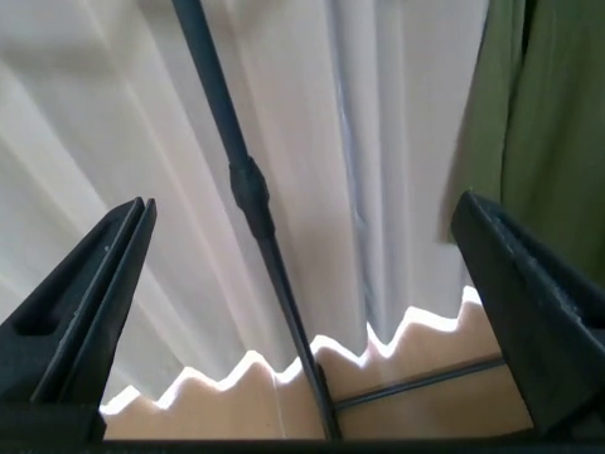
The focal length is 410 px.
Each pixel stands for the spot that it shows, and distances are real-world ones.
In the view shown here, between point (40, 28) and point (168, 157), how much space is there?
0.213 meters

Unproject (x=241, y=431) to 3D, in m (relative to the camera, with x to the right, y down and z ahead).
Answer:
(-0.161, 0.538, 1.060)

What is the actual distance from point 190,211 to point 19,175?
0.247 metres

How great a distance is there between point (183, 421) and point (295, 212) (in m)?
0.747

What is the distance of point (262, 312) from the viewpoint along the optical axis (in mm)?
901

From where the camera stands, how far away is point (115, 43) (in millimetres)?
437

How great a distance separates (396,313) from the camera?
1054 mm

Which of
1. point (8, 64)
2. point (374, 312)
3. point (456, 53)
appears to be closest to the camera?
point (8, 64)

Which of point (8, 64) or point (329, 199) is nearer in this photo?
point (8, 64)

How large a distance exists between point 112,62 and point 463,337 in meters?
1.055

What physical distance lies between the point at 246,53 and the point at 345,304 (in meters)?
0.635

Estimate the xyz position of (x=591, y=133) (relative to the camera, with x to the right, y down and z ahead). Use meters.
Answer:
(0.357, -0.116, 0.527)

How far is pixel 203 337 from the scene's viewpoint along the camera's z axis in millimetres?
936

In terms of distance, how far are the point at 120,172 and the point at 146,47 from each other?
19.1 cm

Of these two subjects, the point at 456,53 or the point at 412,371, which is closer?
the point at 456,53

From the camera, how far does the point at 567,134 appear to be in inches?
21.57

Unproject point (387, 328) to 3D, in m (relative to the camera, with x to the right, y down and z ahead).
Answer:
(0.219, 0.262, 1.076)

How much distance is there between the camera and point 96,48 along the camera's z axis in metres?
0.437

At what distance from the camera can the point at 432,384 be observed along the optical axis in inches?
42.12

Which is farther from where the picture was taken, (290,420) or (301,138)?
(290,420)

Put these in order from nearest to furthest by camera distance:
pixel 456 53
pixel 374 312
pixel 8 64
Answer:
pixel 8 64 → pixel 456 53 → pixel 374 312

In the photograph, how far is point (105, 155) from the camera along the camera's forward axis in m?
0.534

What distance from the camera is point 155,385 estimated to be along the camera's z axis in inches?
41.43
